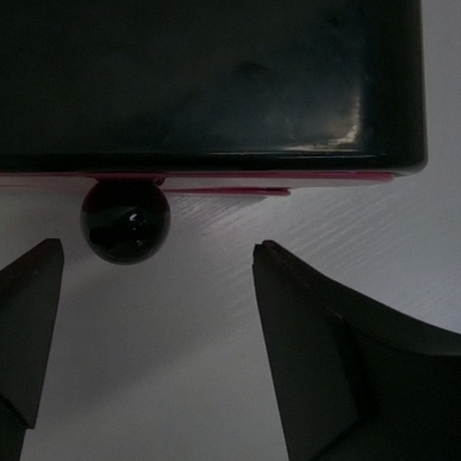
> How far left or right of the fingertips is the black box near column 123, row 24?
9 mm to the left
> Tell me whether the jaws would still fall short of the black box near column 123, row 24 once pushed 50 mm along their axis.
no
